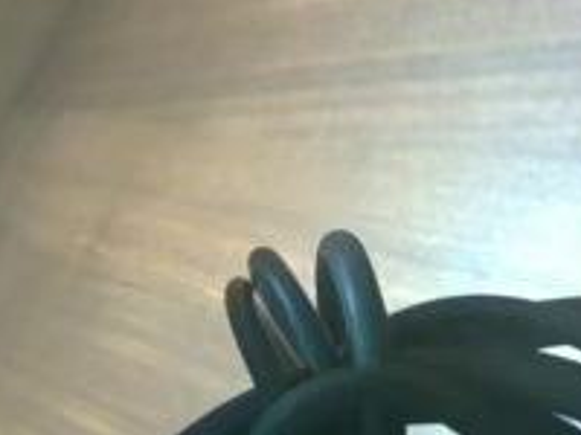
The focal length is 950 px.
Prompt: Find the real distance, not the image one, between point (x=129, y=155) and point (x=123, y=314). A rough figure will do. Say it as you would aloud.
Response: Thirteen centimetres

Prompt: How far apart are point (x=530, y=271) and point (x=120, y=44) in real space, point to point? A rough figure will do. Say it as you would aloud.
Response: Forty-four centimetres

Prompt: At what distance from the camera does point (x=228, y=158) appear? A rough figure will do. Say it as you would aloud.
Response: Fifty-two centimetres

